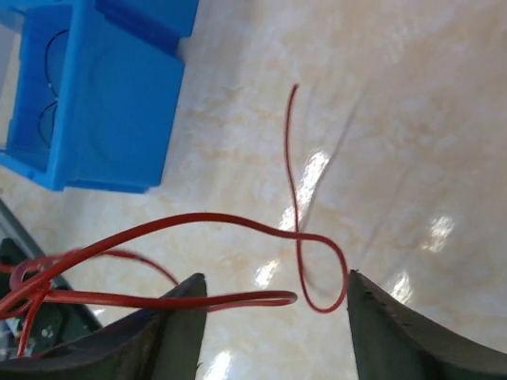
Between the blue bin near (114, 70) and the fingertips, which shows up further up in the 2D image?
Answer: The blue bin near (114, 70).
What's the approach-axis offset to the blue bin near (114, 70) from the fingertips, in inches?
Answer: About 8.7 inches.
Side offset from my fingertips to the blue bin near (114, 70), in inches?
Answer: Left: 5.5 inches.
